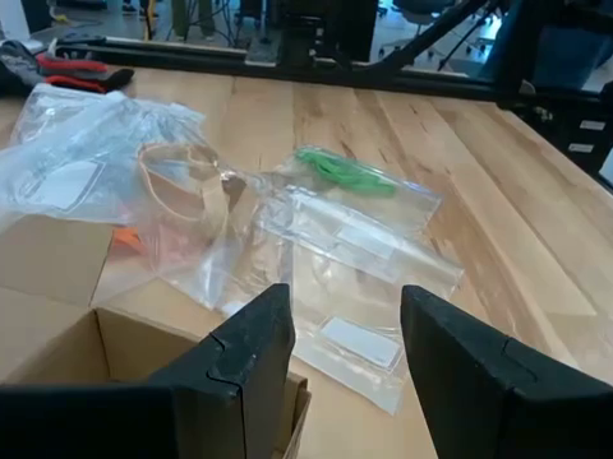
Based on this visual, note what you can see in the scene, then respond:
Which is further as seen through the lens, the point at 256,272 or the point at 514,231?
the point at 514,231

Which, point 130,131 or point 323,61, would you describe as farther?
point 323,61

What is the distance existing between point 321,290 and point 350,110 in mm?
400

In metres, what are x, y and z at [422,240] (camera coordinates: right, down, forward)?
(0.100, 0.009, 0.357)

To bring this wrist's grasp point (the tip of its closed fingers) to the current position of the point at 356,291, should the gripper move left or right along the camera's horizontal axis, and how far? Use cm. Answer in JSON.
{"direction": "right", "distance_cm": 2.4}

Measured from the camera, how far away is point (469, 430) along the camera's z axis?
7.1 centimetres

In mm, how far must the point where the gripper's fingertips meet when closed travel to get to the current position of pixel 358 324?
167

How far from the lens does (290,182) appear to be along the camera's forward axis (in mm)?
411

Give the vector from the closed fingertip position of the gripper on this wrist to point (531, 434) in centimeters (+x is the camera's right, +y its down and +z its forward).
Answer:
(1.8, 0.8, -5.5)

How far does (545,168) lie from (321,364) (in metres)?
0.429

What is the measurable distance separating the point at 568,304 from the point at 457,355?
292 millimetres

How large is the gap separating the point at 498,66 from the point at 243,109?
0.469 m

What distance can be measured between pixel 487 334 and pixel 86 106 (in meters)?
0.441

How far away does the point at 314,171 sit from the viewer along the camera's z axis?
438mm

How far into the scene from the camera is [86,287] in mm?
203

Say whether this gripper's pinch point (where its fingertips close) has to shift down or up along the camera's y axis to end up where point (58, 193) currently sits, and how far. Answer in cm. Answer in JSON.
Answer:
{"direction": "up", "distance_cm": 4.8}

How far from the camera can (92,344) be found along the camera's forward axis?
200 millimetres

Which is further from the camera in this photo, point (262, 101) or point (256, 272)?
point (262, 101)

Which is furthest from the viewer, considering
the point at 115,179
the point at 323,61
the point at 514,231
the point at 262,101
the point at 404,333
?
the point at 323,61

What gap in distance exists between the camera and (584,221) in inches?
16.34

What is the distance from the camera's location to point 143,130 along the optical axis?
1.184 feet

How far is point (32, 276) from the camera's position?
0.708 feet

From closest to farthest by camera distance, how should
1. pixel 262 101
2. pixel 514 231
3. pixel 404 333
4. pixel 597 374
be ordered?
pixel 404 333
pixel 597 374
pixel 514 231
pixel 262 101

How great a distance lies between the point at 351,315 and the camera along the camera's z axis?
275 mm

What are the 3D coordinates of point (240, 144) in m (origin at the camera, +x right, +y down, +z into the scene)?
(-0.075, -0.097, 0.476)

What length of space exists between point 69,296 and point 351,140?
1.283 feet

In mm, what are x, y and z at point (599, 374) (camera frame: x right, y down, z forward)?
(186, 92, 255)
